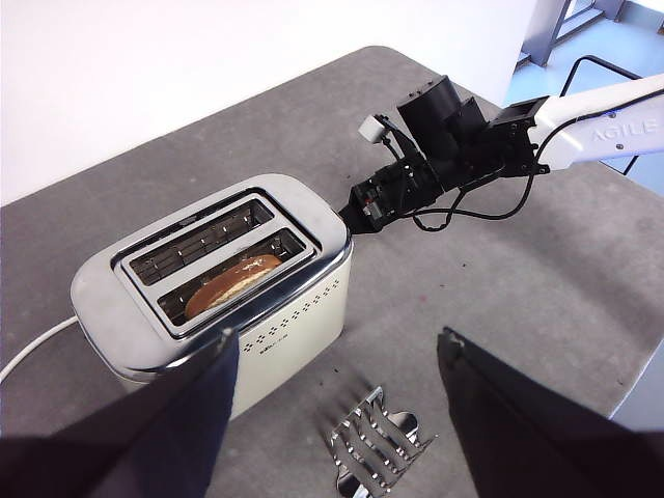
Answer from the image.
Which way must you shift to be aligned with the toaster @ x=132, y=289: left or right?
Should be left.
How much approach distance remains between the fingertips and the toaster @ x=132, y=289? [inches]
10.3 inches or so.
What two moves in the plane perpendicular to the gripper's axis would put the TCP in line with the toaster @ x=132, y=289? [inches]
In the gripper's own frame, pointing the fingers straight at the toaster @ x=132, y=289 calls for a shift of 7.2 inches to the left and 4.2 inches down.
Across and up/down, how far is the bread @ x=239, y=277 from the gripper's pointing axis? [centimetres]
To line the gripper up with the bread @ x=239, y=277 in its own frame, it should move 9.1 centimetres to the left and 10.0 centimetres down.
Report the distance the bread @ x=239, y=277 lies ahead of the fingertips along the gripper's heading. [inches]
10.7 inches in the pointing direction.
